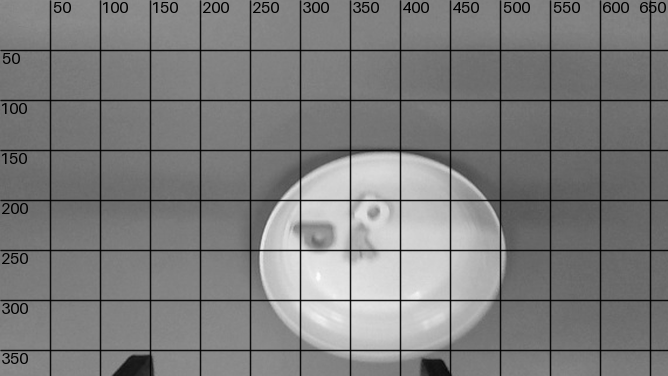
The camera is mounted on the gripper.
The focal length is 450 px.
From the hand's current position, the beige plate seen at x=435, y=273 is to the right.
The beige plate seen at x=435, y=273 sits 39.3cm from the camera.
